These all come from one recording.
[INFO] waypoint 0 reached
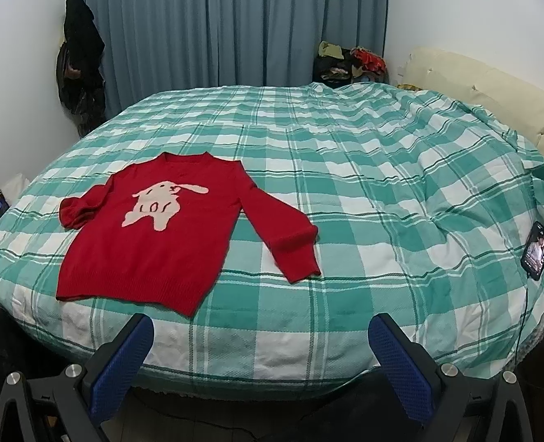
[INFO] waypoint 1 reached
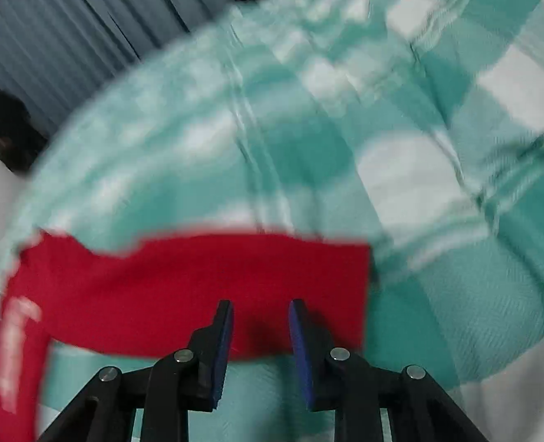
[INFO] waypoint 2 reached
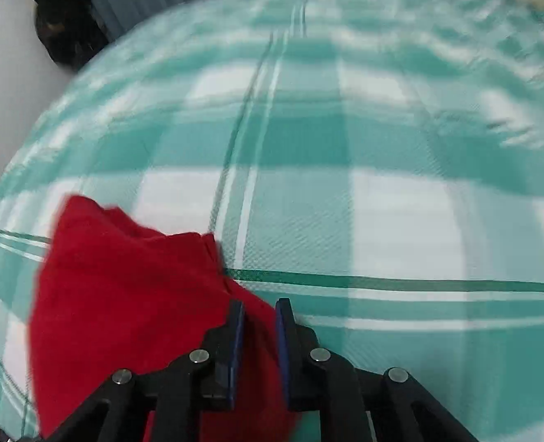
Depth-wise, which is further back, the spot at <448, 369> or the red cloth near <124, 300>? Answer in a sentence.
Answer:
Between the spot at <448, 369> and the red cloth near <124, 300>, the object deeper in the scene is the red cloth near <124, 300>.
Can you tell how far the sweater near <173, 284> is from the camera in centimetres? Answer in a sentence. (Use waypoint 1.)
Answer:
Relative to the camera, the sweater near <173, 284> sits at a depth of 17.8 centimetres.
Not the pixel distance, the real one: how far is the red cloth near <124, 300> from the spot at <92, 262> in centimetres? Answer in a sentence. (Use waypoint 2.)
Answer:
The straight-line distance between the red cloth near <124, 300> and the spot at <92, 262> is 3.9 centimetres.
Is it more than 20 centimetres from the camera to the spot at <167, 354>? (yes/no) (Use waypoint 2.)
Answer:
No.
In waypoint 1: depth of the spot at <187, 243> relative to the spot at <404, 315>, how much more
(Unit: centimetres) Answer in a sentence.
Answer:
With the spot at <404, 315> set to zero depth, the spot at <187, 243> sits at 7.9 centimetres.
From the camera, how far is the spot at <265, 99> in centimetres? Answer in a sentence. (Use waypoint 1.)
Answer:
The spot at <265, 99> appears at a camera distance of 28.0 centimetres.
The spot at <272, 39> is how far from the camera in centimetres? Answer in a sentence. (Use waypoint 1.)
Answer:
From the lens, the spot at <272, 39> is about 42.4 centimetres away.
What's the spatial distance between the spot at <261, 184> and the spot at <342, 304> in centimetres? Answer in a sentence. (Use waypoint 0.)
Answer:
The Euclidean distance from the spot at <261, 184> to the spot at <342, 304> measures 35.1 centimetres.
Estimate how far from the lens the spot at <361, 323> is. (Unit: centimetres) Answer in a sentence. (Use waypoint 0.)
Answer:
The depth of the spot at <361, 323> is 32.3 centimetres.
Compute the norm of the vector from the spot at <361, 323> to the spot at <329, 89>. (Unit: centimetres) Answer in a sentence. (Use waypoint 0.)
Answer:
From the spot at <361, 323> to the spot at <329, 89> it is 160.8 centimetres.
